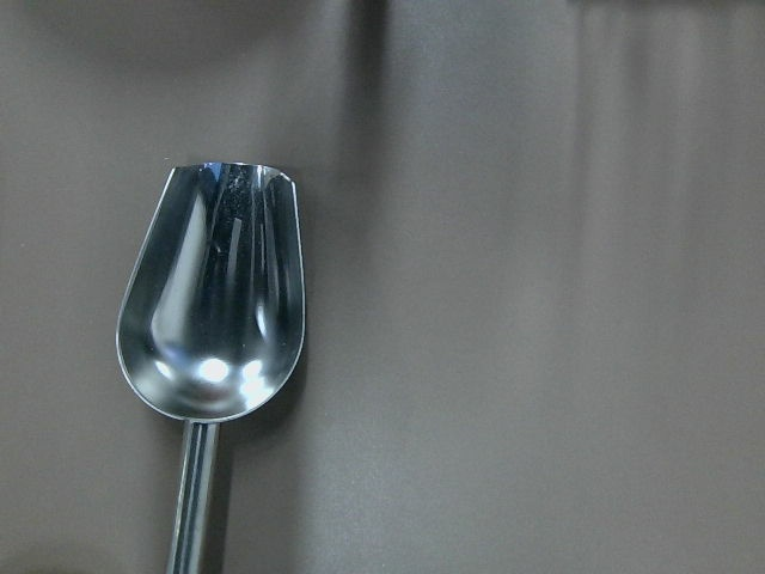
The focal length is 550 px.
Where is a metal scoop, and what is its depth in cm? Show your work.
Location: (210, 325)
Edge pixels: (122, 368), (292, 368)
Size in pixels = 292 − 122 = 170 px
True size ≈ 8.6 cm
Distance from the camera = focal length × true size / size in pixels = 550 × 8.6 / 170 = 27.8 cm
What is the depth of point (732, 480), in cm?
33.7
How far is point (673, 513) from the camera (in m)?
0.336
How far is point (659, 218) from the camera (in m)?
0.335
